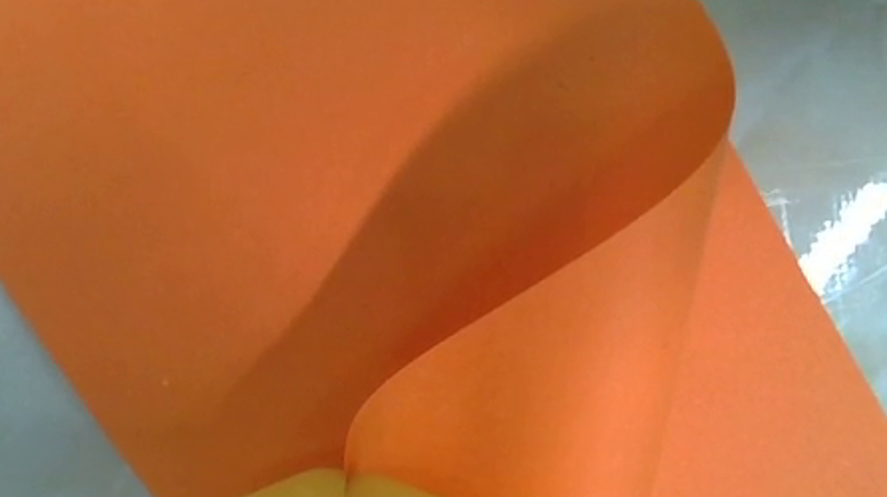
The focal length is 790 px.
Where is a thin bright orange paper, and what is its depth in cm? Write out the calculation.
Pixel: (289, 56)
Edge pixels: (98, 417), (701, 12)
Apparent span = √((701 − 98)² + (417 − 12)²) = 726 px
True span ≈ 9.8 cm
Distance = focal length × true span / apparent span = 790 × 9.8 / 726 = 10.7 cm
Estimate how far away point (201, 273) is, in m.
0.104
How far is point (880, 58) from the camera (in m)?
0.108
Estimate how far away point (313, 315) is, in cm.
10.6
